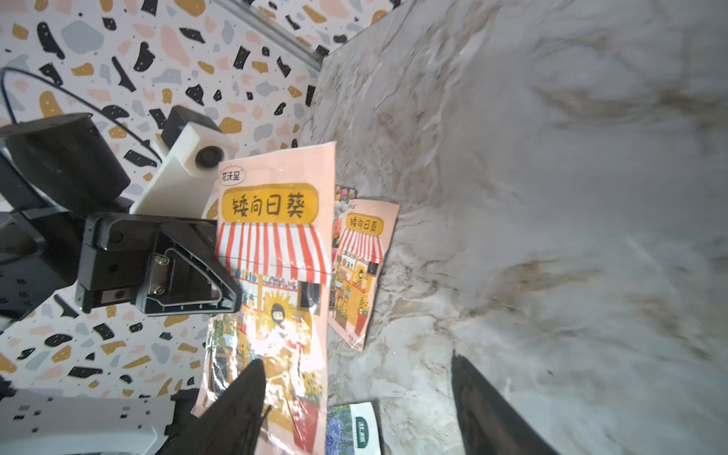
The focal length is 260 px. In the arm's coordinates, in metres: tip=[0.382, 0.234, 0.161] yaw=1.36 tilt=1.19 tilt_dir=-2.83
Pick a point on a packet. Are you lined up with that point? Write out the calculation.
Packet: at (370, 218)
Going straight down, the gripper lands at: (521, 371)
Gap right in the image ≈ -0.138 m
Gap up in the image ≈ 0.163 m
Image right, in the arm's axes = (cos(yaw), sin(yaw)) = (cos(1.36), sin(1.36)) = (0.209, 0.978)
Image up, in the arm's axes = (-sin(yaw), cos(yaw)) = (-0.978, 0.209)
Move = gap right × image right + gap up × image up = -0.138 × (0.209, 0.978) + 0.163 × (-0.978, 0.209) = (-0.188, -0.101) m
Goal = tip + move = (0.382, 0.234) + (-0.188, -0.101) = (0.194, 0.133) m
Distance to move = √((-0.188)² + (-0.101)²) = 0.213 m
Lined up (within 0.02 m)? 0.213 ≥ 0.02, so no
